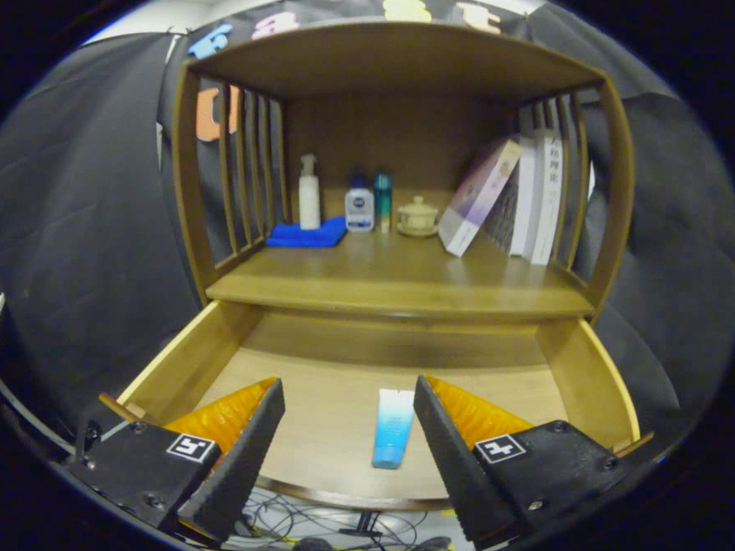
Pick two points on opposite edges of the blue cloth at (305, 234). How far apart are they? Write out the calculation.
True span ≈ 16.1 cm
Edge pixels: (266, 240), (345, 229)
Span in the image = √((345 − 266)² + (240 − 229)²) = 80 px
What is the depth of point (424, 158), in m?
0.503
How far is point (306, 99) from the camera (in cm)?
46.0
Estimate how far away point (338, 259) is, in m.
0.424
